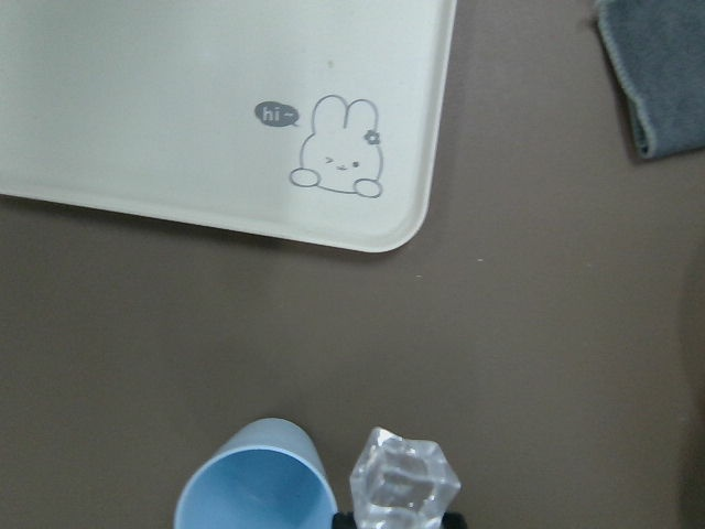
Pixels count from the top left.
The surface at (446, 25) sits 33.4 cm from the camera.
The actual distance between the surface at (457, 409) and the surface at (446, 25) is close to 25.1 cm.
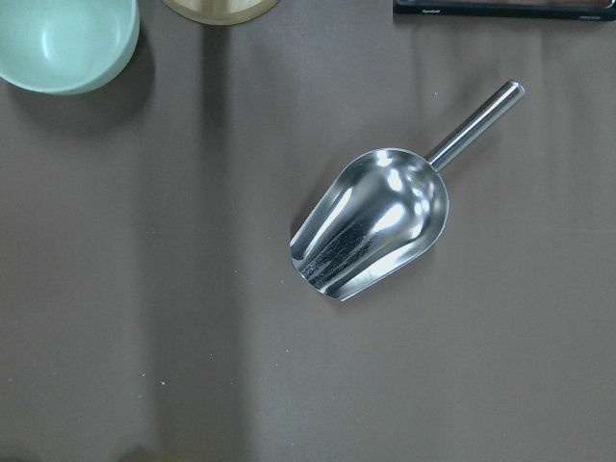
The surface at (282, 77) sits 40.9 cm from the camera.
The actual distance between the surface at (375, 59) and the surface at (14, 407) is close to 46.2 cm.
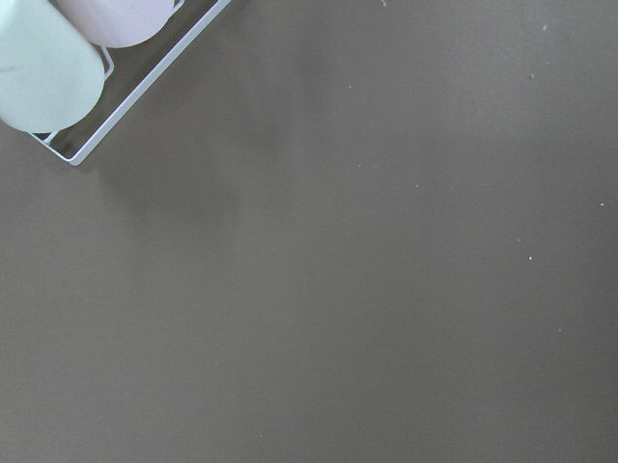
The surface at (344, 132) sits 40.2 cm from the camera.
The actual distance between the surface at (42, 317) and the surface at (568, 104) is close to 50.6 cm.
